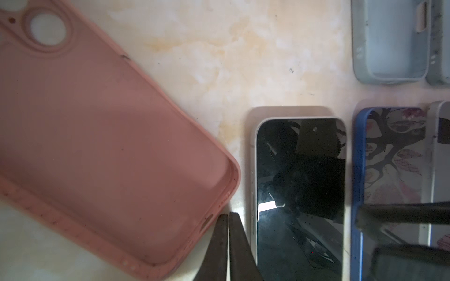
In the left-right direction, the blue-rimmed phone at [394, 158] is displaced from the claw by 14.1 cm to the right.
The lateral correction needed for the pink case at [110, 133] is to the left.
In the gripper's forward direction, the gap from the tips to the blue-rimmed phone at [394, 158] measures 4.7 cm.
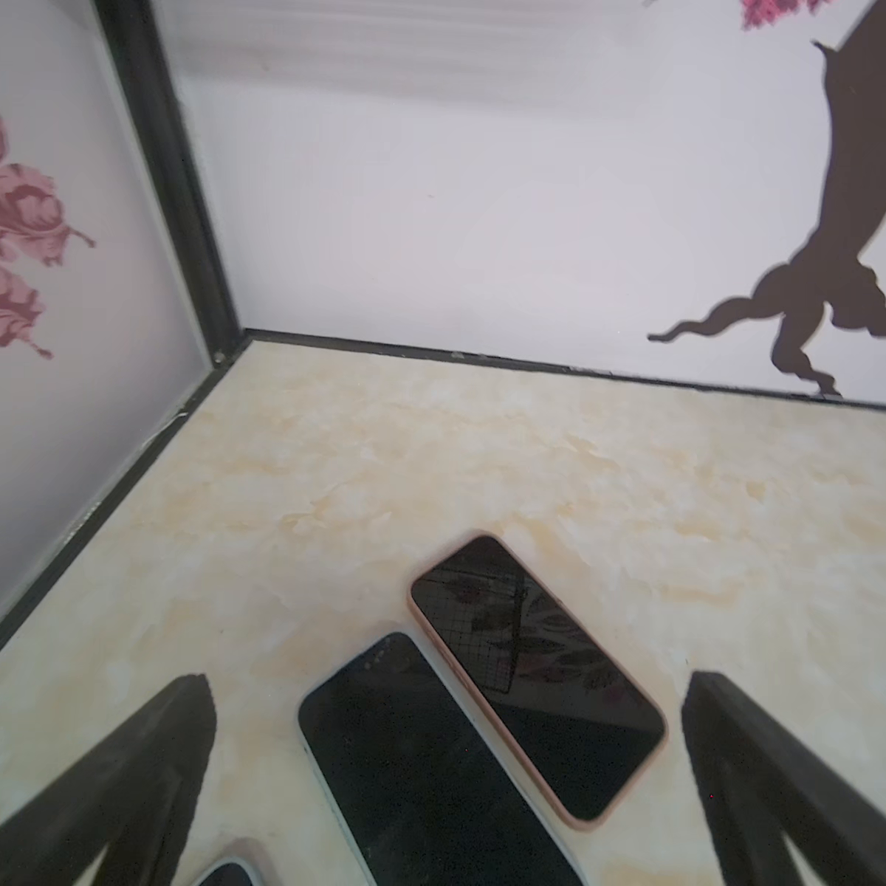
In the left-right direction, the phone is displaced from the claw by 5.0 cm to the right.
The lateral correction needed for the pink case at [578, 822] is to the right.
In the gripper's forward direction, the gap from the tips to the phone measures 12.1 cm.
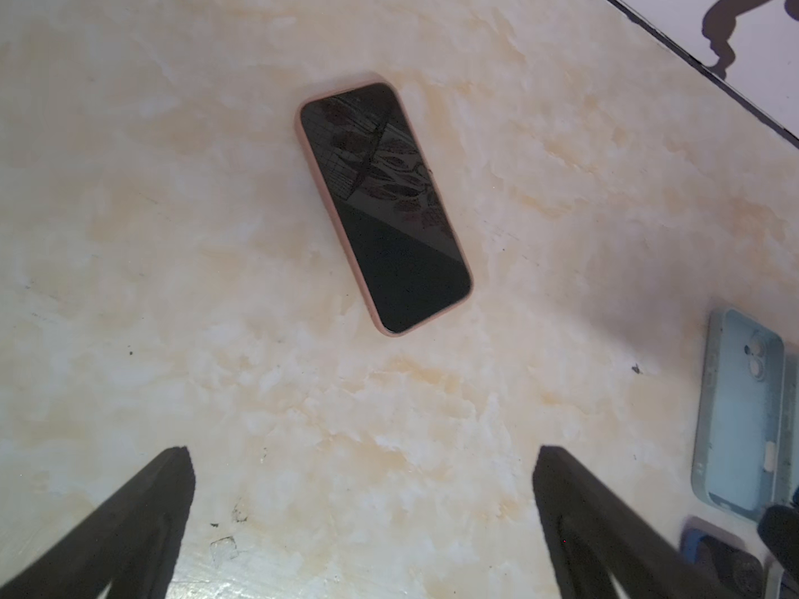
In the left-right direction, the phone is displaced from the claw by 1.7 cm to the right.
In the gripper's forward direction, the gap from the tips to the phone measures 16.8 cm.
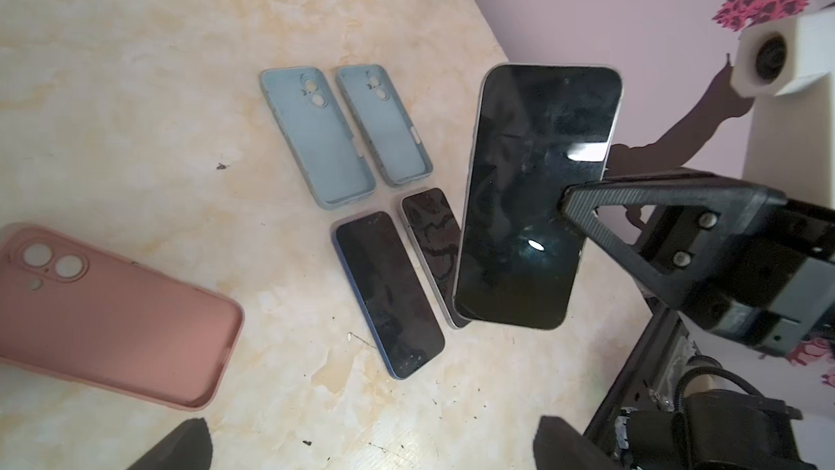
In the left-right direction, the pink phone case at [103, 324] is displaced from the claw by 17.7 cm to the left.
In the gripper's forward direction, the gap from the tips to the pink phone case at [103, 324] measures 11.9 cm.
